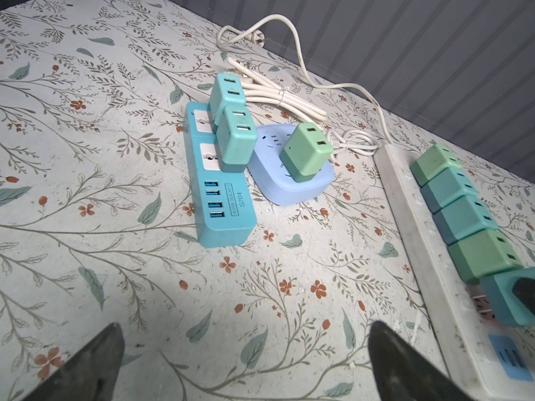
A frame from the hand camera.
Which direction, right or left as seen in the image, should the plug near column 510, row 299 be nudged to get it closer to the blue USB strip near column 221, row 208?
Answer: left
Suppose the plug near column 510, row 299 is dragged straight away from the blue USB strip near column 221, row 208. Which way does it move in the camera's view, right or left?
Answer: right
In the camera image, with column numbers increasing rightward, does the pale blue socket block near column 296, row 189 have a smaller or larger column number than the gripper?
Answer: larger
